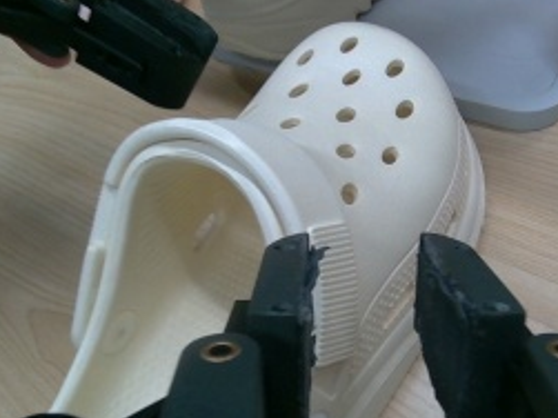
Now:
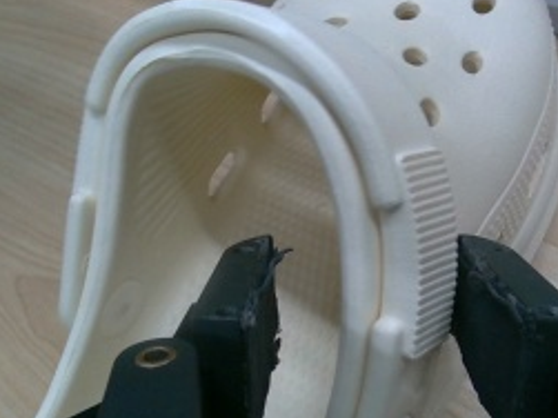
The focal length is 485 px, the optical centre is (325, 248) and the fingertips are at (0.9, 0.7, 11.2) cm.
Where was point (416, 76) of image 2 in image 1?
[344, 166]
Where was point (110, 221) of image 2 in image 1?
[115, 265]
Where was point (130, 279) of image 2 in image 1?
[127, 310]
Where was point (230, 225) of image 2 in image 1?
[209, 271]
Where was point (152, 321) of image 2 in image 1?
[141, 345]
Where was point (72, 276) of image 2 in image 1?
[83, 306]
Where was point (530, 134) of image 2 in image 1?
[434, 209]
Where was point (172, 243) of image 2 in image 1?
[162, 284]
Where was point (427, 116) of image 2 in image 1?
[348, 197]
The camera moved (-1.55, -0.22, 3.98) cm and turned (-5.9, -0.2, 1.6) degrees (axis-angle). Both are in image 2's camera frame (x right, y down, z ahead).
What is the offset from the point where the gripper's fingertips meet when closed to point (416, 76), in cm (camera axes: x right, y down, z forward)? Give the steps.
Same point in image 1: (344, 166)
Lens distortion: small
Without the rotation = (344, 166) rotated by (5.9, 0.2, -1.6) degrees = (343, 113)
Shift in x = 343 - 416 = -73 px
Pixels from centre = 343 - 325 = 18 px
Depth = (focal length · move right - pixels from centre · move ahead) / shift = (485 · (-1.55) - 18 · 3.98) / (-73) = (-751.75 - 71.64) / (-73) = -823.39 / (-73) = 11.3 cm
Right of the camera = (x - centre x) · depth / focal length = (416 - 325) · 11.3 / 485 = 2.1 cm
Down from the camera = (y - centre y) · depth / focal length = (76 - 248) · 11.3 / 485 = -4.0 cm
Offset = (right, down, depth) - fingertips = (2.1, -4.0, 11.3) - (0.9, 0.7, 11.2) = (1.2, -4.7, 0.1) cm
Is that point where the fingertips would close? no
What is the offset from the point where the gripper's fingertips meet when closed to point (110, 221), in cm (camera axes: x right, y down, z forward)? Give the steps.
Same point in image 1: (115, 265)
Lens distortion: small
Without the rotation = (115, 265) rotated by (5.9, 0.2, -1.6) degrees = (117, 221)
Shift in x = 117 - 110 = 7 px, too small to triangulate
Depth ≈ 12.7 cm
Right of the camera = (x - centre x) · depth / focal length = (110 - 325) · 12.7 / 485 = -5.6 cm
Down from the camera = (y - centre y) · depth / focal length = (221 - 248) · 12.7 / 485 = -0.7 cm
Offset = (right, down, depth) - fingertips = (-5.6, -0.7, 12.7) - (0.9, 0.7, 11.2) = (-6.5, -1.4, 1.5) cm
Is that point where the fingertips would close? no
